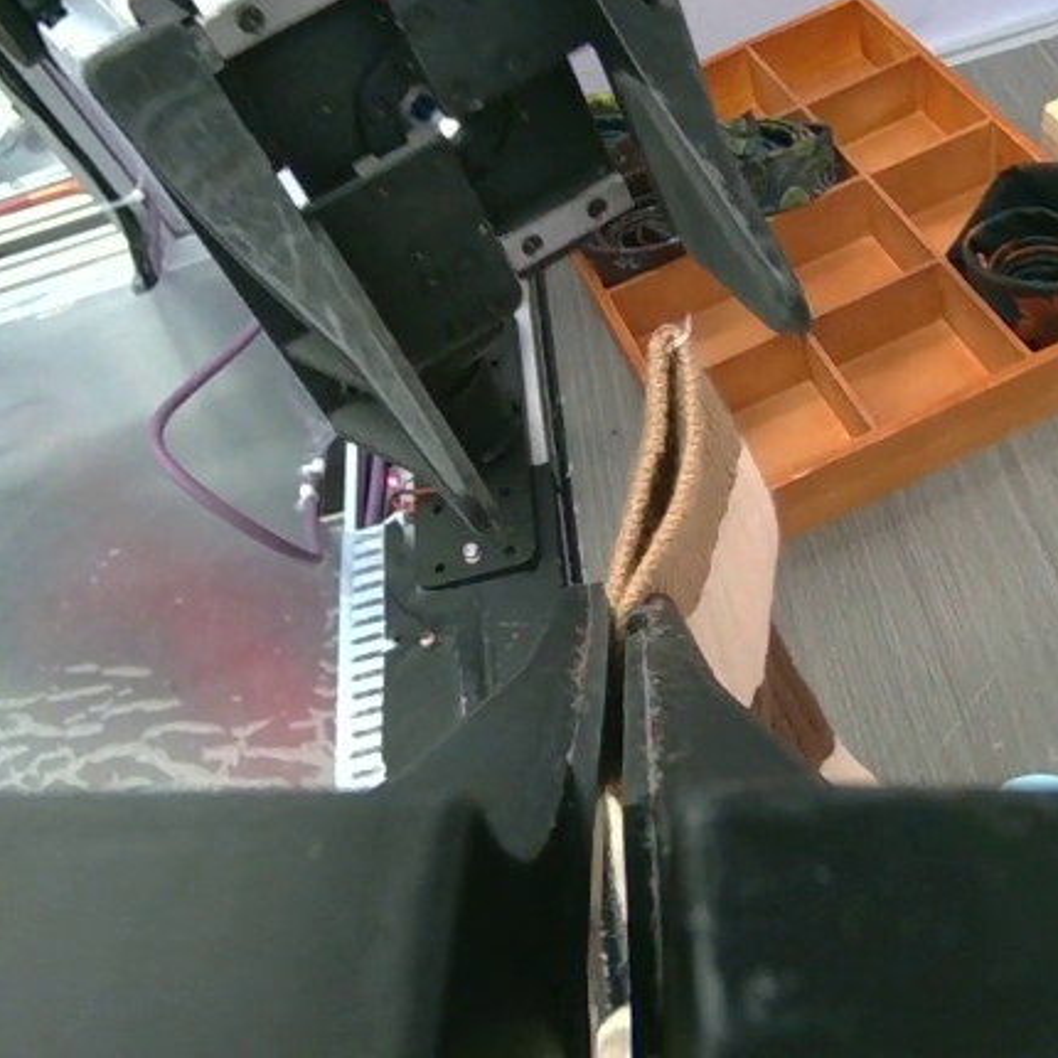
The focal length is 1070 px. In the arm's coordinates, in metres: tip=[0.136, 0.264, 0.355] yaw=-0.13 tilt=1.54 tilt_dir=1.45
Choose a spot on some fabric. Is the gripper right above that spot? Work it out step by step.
Fabric: at (695, 554)
Going straight down, the gripper lands at: (814, 1051)
Gap right in the picture: about 0.011 m (as if seen from straight overhead; perspective puts the point's pixel left of the landing spot)
Gap up in the picture: about 0.008 m
Picture right, in the arm's axes = (cos(yaw), sin(yaw)) = (cos(-0.13), sin(-0.13)) = (0.992, -0.130)
Picture up, in the arm's axes = (-sin(yaw), cos(yaw)) = (0.130, 0.992)
Move = gap right * picture right + gap up * picture up = 0.011 * (0.992, -0.130) + 0.008 * (0.130, 0.992) = (0.012, 0.007) m
Target = tip + move = (0.136, 0.264) + (0.012, 0.007) = (0.148, 0.271) m
Distance to move = sqrt(0.012^2 + 0.007^2) = 0.014 m
Lined up (within 0.02 m)? 0.014 < 0.02, so yes
